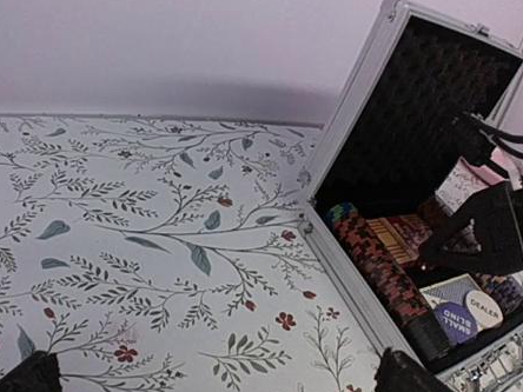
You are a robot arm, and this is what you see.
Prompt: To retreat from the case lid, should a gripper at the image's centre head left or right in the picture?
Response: Left

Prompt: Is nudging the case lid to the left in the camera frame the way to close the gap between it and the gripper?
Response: Yes

